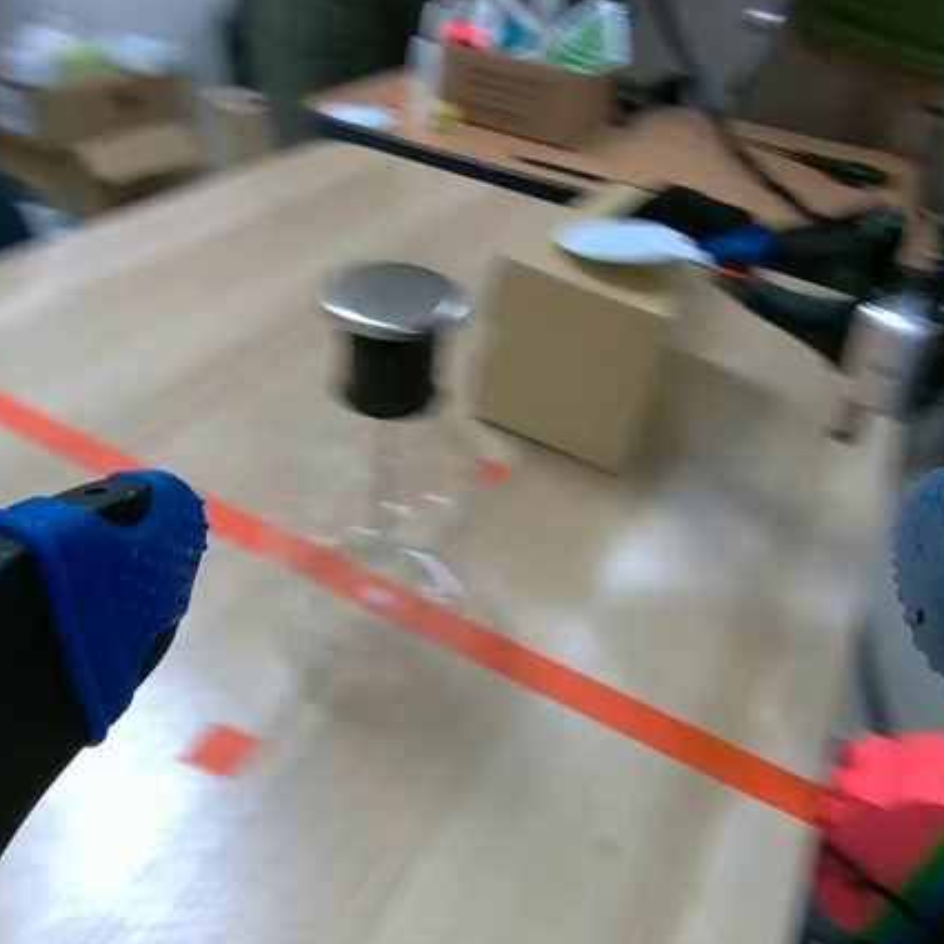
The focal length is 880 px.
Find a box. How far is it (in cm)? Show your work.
Pixel: (531, 101)
Endpoints: (446, 85), (614, 114)
Size in the image = √((614 - 446)² + (114 - 85)²) = 170 px
Actual size ≈ 20.0 cm
Distance from the camera = focal length · actual size / size in the image = 880 · 20.0 / 170 = 103.5 cm
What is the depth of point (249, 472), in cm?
45.7
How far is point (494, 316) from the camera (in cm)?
48.6
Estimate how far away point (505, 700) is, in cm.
36.4
